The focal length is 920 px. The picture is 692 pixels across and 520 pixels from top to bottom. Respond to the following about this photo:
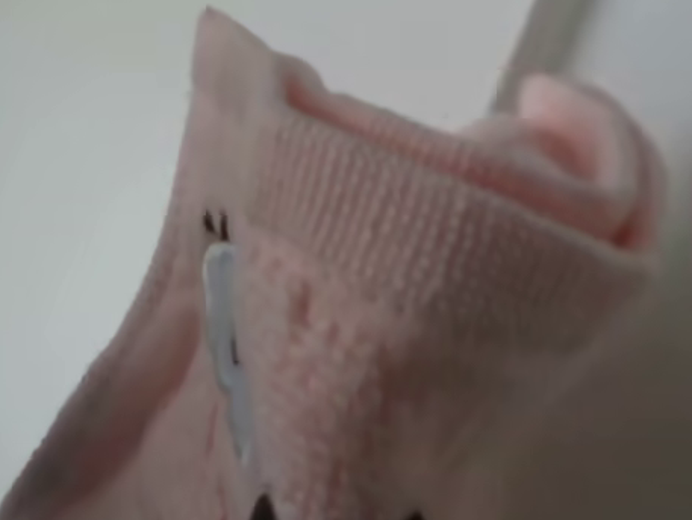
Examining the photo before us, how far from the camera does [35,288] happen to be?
349 mm

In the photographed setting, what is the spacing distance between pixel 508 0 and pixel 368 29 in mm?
44

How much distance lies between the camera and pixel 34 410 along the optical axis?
339 mm

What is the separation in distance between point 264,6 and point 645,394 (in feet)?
0.559

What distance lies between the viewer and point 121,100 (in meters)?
0.336

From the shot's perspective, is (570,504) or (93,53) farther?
(93,53)

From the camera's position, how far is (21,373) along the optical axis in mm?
346

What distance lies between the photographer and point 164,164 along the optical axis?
12.61 inches

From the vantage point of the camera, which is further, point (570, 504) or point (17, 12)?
point (17, 12)

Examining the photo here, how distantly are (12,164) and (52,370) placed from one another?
0.089 meters

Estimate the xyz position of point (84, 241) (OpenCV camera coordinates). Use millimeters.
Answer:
(-96, -7, 337)

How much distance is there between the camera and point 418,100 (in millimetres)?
263

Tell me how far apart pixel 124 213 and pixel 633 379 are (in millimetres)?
187

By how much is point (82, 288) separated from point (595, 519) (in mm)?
199

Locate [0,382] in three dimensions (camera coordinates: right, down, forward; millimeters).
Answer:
(-133, 47, 352)

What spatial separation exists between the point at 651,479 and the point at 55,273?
22.5 centimetres

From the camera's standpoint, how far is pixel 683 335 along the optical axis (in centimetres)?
21.6

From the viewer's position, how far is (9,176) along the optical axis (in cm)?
36.8

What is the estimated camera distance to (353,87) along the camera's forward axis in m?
0.276

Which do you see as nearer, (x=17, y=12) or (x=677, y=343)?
(x=677, y=343)

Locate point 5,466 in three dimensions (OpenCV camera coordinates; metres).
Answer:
(-0.129, 0.078, 0.343)
